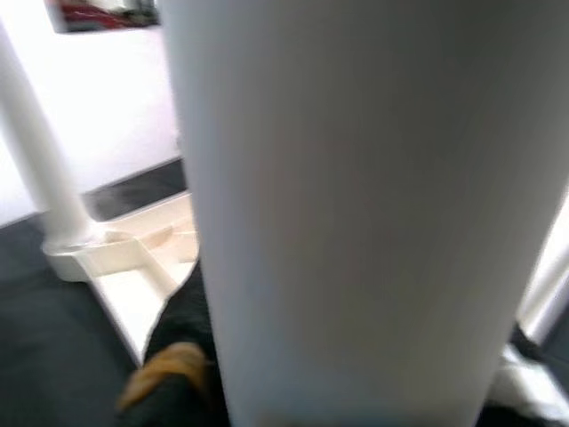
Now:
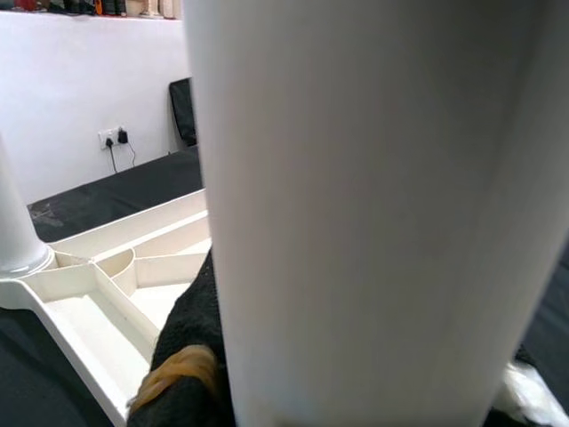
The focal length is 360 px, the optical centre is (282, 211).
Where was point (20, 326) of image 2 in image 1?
[77, 296]
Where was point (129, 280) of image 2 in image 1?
[170, 256]
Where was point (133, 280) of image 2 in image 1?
[175, 256]
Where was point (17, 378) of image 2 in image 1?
[70, 341]
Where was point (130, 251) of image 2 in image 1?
[170, 227]
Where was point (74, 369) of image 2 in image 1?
[117, 336]
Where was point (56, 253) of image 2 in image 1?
[106, 230]
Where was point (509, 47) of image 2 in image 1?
out of view
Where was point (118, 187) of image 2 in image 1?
[172, 172]
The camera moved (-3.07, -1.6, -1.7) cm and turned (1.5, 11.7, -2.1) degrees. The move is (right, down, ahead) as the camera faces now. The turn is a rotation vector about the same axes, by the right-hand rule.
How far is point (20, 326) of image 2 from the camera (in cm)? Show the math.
In image 1: (77, 296)
Lens distortion: small
Corrected for the turn = (77, 296) rotated by (-1.5, -11.7, 2.1) degrees = (-41, 310)
Shift in x = -41 - 20 = -61 px
Pixels from centre = -41 - 282 = -323 px
Depth = (focal length * move right - pixels from centre * move ahead) / shift = (360 * (-3.07) - (-323) * (-1.7)) / (-61) = (-1105.2 - 549.1) / (-61) = -1654.3 / (-61) = 27.1 cm
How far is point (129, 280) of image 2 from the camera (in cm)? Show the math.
In image 1: (170, 256)
Lens distortion: small
Corrected for the turn = (170, 256) rotated by (-1.5, -11.7, 2.1) degrees = (80, 264)
Shift in x = 80 - 129 = -49 px
Pixels from centre = 80 - 282 = -202 px
Depth = (focal length * move right - pixels from centre * move ahead) / shift = (360 * (-3.07) - (-202) * (-1.7)) / (-49) = (-1105.2 - 343.4) / (-49) = -1448.6 / (-49) = 29.6 cm
